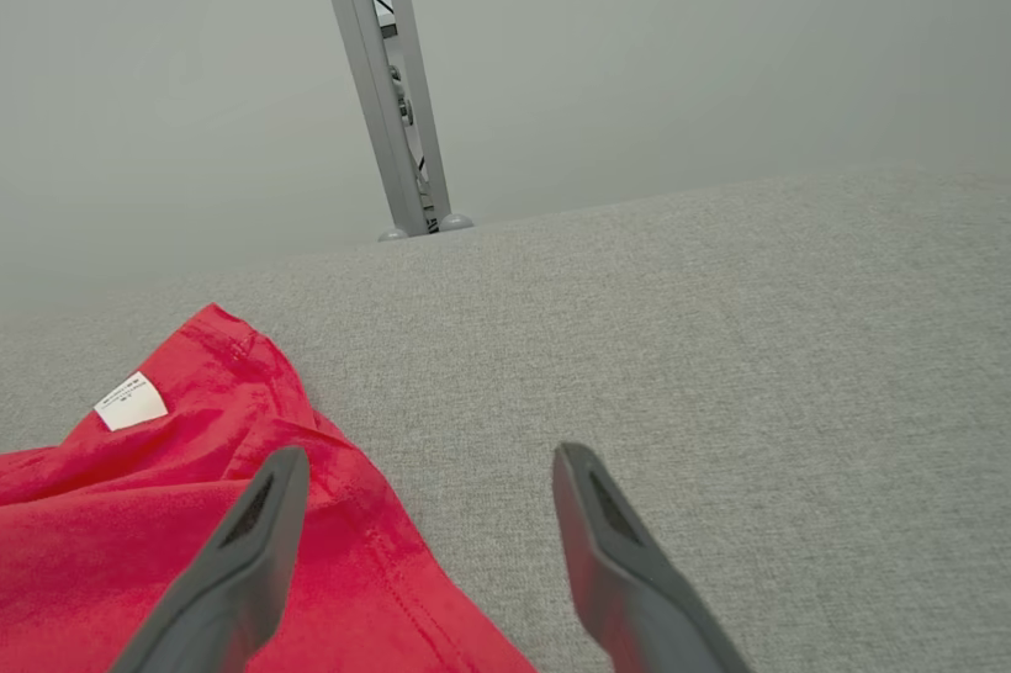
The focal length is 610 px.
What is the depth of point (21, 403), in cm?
31.8
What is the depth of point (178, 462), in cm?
23.6
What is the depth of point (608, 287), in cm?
29.0
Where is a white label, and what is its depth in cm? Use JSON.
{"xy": [135, 406], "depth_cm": 25.7}
